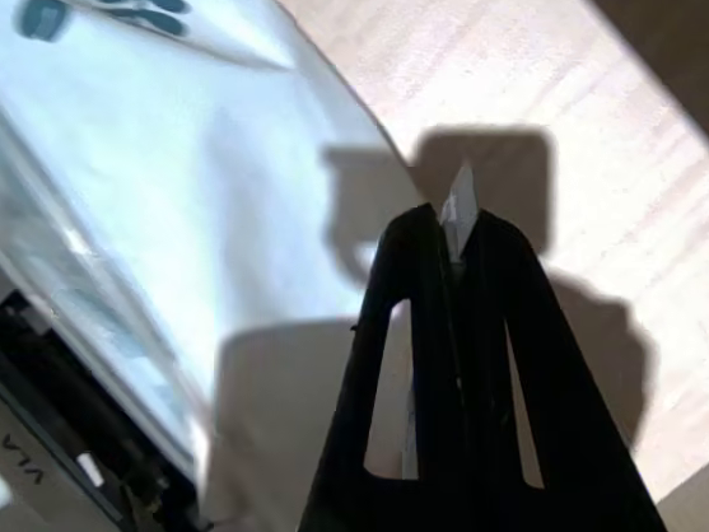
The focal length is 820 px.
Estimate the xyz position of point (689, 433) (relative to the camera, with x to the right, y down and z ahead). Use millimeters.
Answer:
(132, 66, 321)

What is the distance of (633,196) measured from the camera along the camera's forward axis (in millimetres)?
315

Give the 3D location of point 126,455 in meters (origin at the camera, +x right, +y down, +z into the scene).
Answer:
(-0.159, 0.132, 0.582)

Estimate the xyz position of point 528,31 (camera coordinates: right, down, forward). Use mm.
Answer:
(67, -90, 313)

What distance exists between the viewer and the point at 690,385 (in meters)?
0.32

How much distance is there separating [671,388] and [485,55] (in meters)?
0.15

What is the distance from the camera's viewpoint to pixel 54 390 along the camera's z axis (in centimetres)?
56.3

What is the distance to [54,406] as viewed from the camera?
54.7cm

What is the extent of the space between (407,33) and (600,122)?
8.2 centimetres

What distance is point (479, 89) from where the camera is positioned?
1.040ft

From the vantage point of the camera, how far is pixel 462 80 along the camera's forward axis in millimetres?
317

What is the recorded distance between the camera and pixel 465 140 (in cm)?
31.9

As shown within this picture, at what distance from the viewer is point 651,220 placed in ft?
1.03

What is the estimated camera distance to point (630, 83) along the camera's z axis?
0.31 m
